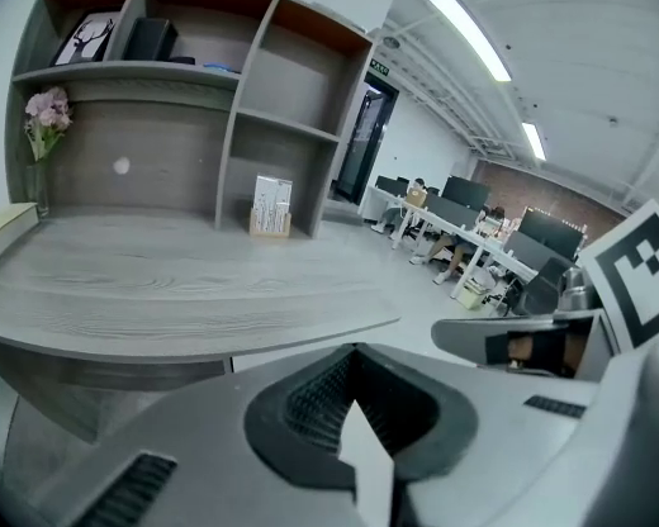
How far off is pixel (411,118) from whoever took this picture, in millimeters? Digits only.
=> 2868
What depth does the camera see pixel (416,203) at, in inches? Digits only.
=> 95.2
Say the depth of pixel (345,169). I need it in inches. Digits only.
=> 147.8
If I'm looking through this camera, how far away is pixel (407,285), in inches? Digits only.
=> 77.3
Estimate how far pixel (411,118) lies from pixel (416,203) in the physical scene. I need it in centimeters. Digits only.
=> 201.0
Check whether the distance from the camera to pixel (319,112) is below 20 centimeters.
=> Nope.
